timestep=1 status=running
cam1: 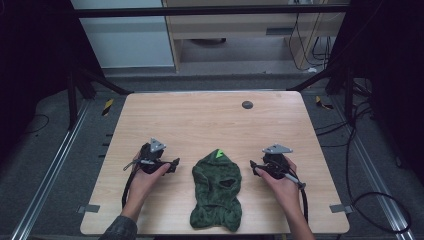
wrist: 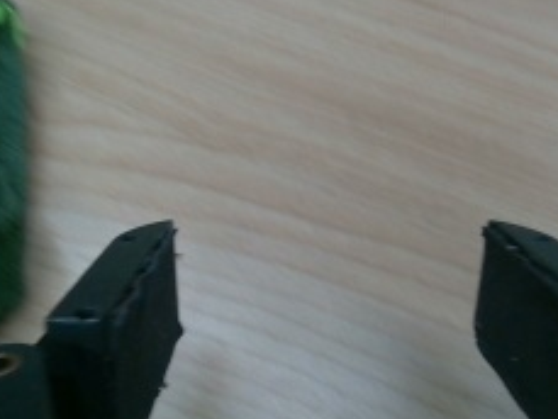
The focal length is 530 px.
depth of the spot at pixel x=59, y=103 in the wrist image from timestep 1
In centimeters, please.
about 17 cm
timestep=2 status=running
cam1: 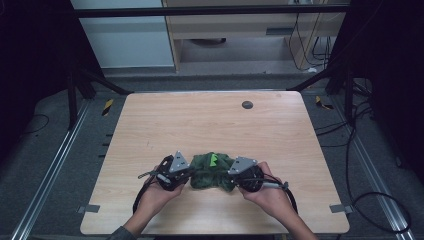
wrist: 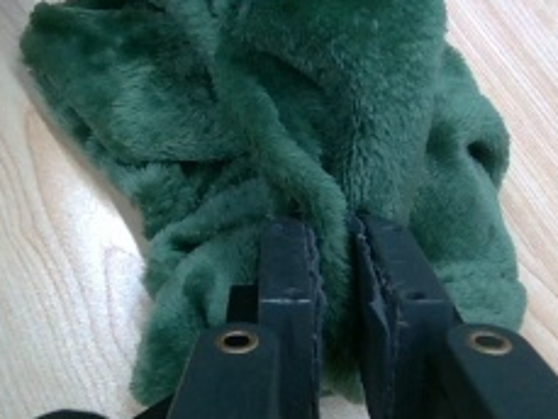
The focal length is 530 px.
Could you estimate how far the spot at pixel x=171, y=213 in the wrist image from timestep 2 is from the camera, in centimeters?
about 16 cm
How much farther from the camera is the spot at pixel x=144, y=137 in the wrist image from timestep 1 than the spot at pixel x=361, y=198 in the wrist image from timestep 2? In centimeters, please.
5 cm
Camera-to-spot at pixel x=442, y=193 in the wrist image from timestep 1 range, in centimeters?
about 14 cm
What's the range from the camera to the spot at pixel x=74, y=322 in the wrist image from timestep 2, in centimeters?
about 15 cm
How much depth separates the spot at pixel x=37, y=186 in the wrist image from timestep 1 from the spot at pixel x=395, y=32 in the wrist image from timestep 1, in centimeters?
about 3 cm
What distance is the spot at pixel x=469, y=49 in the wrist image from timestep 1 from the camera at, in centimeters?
about 18 cm
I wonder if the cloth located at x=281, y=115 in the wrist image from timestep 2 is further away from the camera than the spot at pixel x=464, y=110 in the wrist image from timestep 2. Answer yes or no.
no
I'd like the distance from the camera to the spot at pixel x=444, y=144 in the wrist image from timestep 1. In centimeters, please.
about 15 cm
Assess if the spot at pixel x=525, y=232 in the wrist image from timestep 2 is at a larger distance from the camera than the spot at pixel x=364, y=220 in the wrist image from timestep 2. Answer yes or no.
yes
